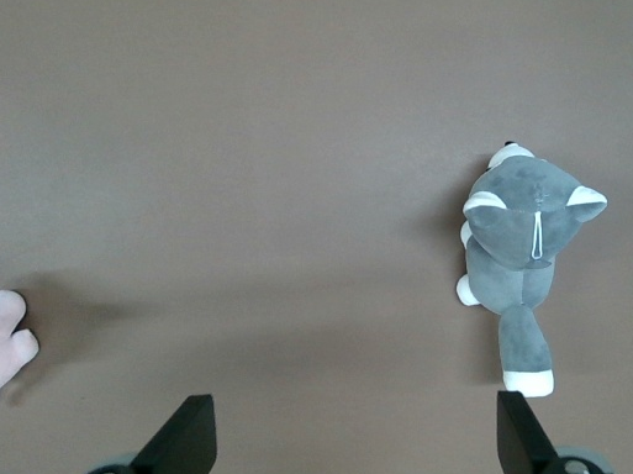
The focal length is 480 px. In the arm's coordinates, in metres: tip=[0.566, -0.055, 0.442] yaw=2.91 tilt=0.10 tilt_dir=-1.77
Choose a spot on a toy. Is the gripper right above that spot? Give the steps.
Toy: at (526, 207)
Spot straight below the gripper: (377, 265)
Error right in the image: about 0.145 m
Error up in the image: about 0.069 m
Image right, in the arm's axes = (cos(yaw), sin(yaw)) = (cos(2.91), sin(2.91)) = (-0.973, 0.230)
Image up, in the arm's axes = (-sin(yaw), cos(yaw)) = (-0.230, -0.973)
Move = error right * image right + error up * image up = 0.145 * (-0.973, 0.230) + 0.069 * (-0.230, -0.973) = (-0.157, -0.034) m
New position = tip + move = (0.566, -0.055) + (-0.157, -0.034) = (0.409, -0.089) m
Distance to move = sqrt((-0.157)^2 + (-0.034)^2) = 0.161 m
Lined up (within 0.02 m)? 0.161 >= 0.02, so no
